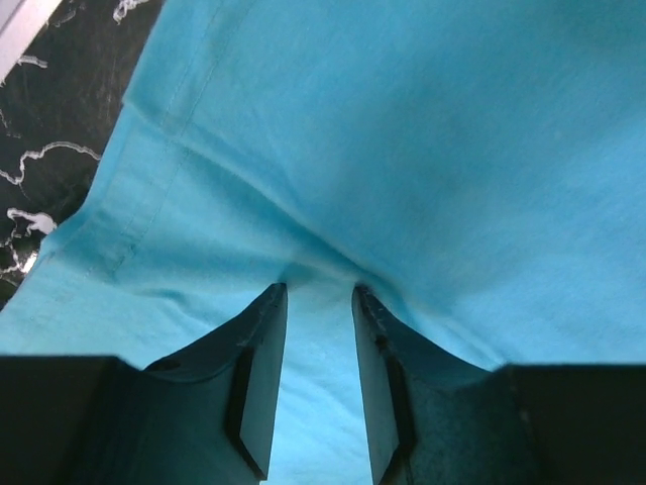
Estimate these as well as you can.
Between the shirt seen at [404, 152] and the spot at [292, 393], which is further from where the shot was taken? the spot at [292, 393]
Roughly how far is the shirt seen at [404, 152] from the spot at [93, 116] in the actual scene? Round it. 4 in
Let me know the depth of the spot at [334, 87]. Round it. 4 in
